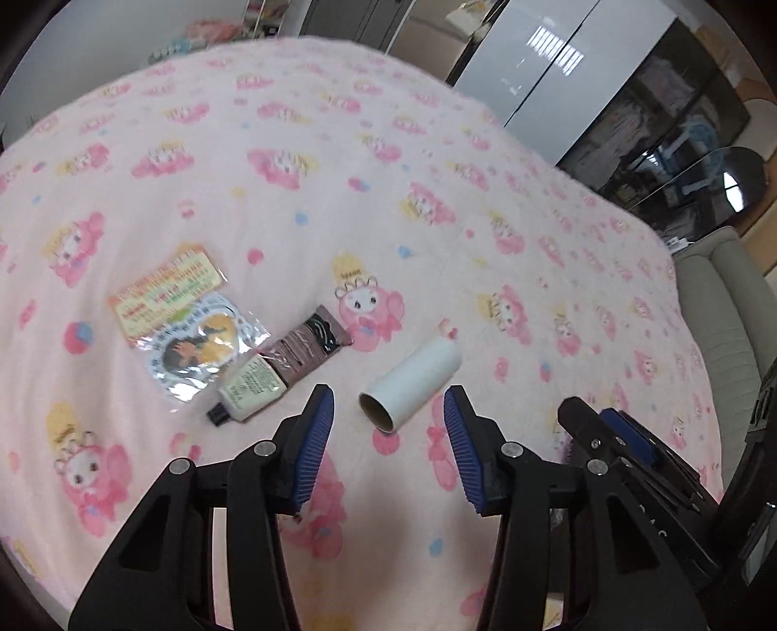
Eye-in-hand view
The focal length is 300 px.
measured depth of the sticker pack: 8.2 in.
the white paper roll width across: 1.6 in.
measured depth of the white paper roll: 9.4 in.
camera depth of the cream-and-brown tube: 8.9 in.
